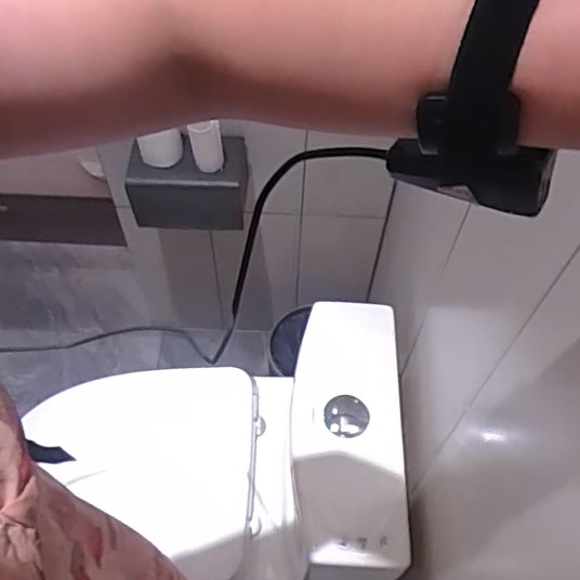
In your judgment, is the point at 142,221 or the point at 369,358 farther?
the point at 142,221

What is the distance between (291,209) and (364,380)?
500 mm

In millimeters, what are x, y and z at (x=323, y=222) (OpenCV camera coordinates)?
(68, -140, 1278)

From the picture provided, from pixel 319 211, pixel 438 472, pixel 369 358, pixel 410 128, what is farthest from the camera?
pixel 319 211

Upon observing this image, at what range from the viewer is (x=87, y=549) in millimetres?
507

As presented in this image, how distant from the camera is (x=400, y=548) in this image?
0.768 m

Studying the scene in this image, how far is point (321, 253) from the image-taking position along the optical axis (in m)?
1.342

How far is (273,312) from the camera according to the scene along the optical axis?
4.843 feet

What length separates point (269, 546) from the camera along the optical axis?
1003 mm

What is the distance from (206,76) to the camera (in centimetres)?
25.1

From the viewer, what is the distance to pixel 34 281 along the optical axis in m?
1.737

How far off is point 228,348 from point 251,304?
21.7 centimetres

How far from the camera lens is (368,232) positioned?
1.274m

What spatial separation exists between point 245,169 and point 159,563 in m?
0.698

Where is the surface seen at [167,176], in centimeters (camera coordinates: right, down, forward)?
(-21.4, -19.6, 107.1)

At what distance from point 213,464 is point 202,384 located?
0.148 m

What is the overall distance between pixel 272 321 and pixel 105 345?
0.465 meters

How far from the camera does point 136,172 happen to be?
1.069 meters

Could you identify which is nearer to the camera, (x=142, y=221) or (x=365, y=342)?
(x=365, y=342)

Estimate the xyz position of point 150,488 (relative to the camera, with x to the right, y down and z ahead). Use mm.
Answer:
(-235, 336, 1037)

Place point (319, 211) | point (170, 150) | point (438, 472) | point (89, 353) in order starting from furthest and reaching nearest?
point (89, 353)
point (319, 211)
point (170, 150)
point (438, 472)

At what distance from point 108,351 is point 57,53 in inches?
57.65

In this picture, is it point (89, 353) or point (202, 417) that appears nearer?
point (202, 417)
